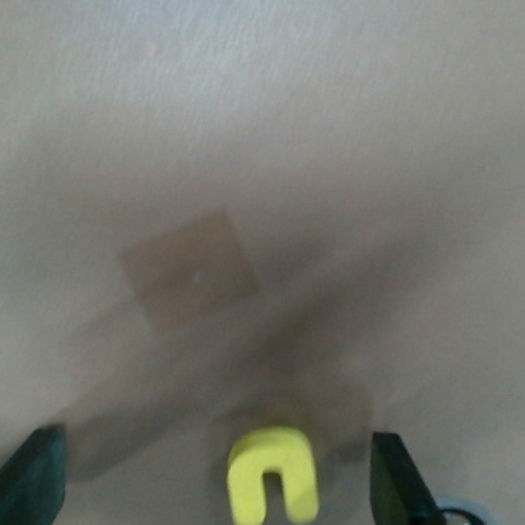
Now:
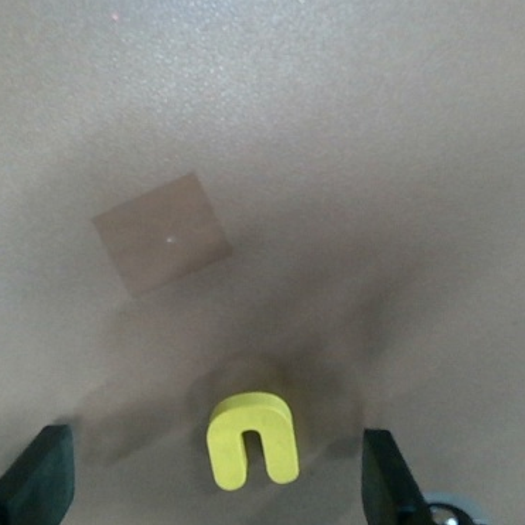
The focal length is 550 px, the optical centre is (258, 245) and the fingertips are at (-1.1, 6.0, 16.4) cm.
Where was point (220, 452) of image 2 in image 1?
[240, 493]
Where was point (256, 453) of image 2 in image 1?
[276, 492]
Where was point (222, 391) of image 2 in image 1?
[242, 424]
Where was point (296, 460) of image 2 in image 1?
[316, 499]
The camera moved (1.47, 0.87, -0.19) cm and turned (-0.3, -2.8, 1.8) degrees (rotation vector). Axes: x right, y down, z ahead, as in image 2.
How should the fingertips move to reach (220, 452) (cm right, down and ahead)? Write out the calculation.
Match in image 1: (240, 493)
Lens distortion: small
With the camera's turn undone = (240, 493) rotated by (0.3, 2.8, -1.8) degrees = (275, 490)
Disparity in x = 275 − 220 = 55 px
Pixels from centre = 275 − 258 = 17 px
Depth = (focal length × move right − pixels from centre × move ahead) / disparity = (550 × 1.47 − 17 × (-0.19)) / 55 = (808.5 − (-3.23)) / 55 = 811.73 / 55 = 14.8 cm
Right of the camera = (x − centre x) × depth / focal length = (220 − 258) × 14.8 / 550 = -1.0 cm
Down from the camera = (y − centre y) × depth / focal length = (452 − 245) × 14.8 / 550 = 5.6 cm
From the fingertips = (right, down, depth) − fingertips = (-1.0, 5.6, 14.8) − (-1.1, 6.0, 16.4) = (0.1, -0.4, -1.6) cm
Between the fingers? yes
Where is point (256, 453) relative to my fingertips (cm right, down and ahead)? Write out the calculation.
Match in image 1: (276, 492)
Lens distortion: small
With the camera's turn undone = (276, 492) rotated by (0.3, 2.8, -1.8) degrees = (311, 488)
Disparity in x = 311 − 256 = 55 px
Pixels from centre = 311 − 258 = 53 px
Depth = (focal length × move right − pixels from centre × move ahead) / disparity = (550 × 1.47 − 53 × (-0.19)) / 55 = (808.5 − (-10.07)) / 55 = 818.57 / 55 = 14.9 cm
Right of the camera = (x − centre x) × depth / focal length = (256 − 258) × 14.9 / 550 = -0.1 cm
Down from the camera = (y − centre y) × depth / focal length = (453 − 245) × 14.9 / 550 = 5.6 cm
From the fingertips = (right, down, depth) − fingertips = (-0.1, 5.6, 14.9) − (-1.1, 6.0, 16.4) = (1.0, -0.4, -1.5) cm
Between the fingers? yes
